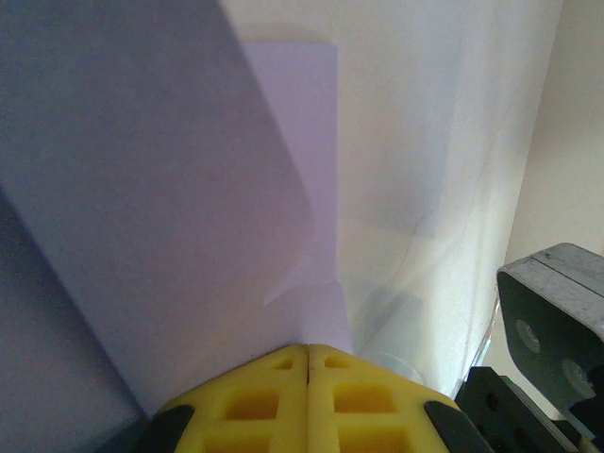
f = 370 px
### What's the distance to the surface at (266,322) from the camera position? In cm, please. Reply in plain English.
The surface at (266,322) appears at a camera distance of 8.5cm.

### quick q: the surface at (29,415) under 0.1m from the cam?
Yes

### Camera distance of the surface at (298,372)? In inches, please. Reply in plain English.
Looking through the camera, the surface at (298,372) is about 3.0in away.

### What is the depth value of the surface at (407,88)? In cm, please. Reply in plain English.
Relative to the camera, the surface at (407,88) sits at a depth of 11.9cm.

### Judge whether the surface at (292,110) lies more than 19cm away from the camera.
No

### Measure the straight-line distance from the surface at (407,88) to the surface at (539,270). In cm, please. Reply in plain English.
The surface at (407,88) and the surface at (539,270) are 6.7cm apart.

